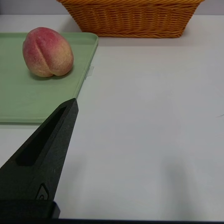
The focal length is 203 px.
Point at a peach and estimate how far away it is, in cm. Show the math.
Position in the image: (48, 52)
Opposite edges: (45, 27), (50, 76)
Size in pixels = √((50 − 45)² + (76 − 27)²) = 49 px
Actual size ≈ 7.2 cm
Distance from the camera = focal length × actual size / size in pixels = 203 × 7.2 / 49 = 29.8 cm
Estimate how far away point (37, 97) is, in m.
0.292
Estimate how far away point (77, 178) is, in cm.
20.1
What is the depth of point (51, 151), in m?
0.083
